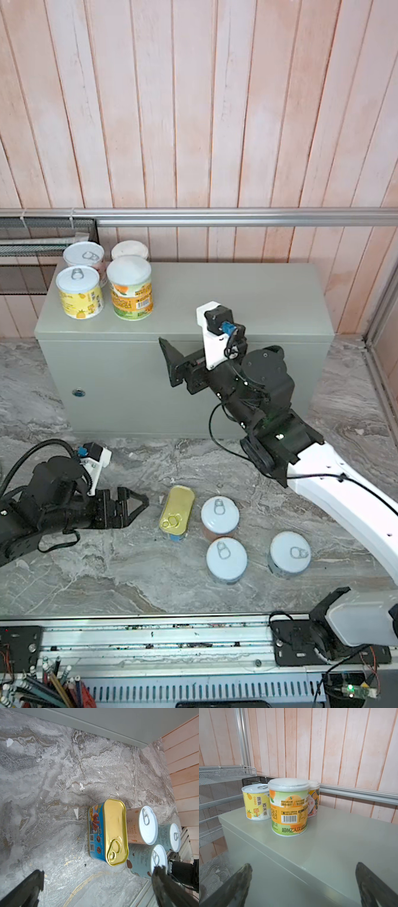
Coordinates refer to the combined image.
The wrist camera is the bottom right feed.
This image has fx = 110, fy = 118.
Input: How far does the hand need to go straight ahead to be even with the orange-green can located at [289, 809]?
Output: 10.1 cm.
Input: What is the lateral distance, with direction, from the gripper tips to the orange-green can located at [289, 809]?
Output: Left: 2.0 cm.
